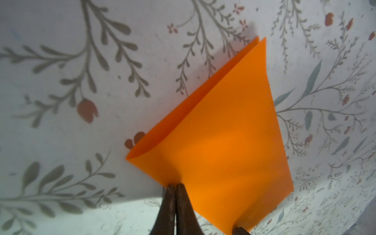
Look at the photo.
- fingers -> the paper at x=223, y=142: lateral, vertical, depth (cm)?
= right: 3.5, up: 2.9, forward: 1.6
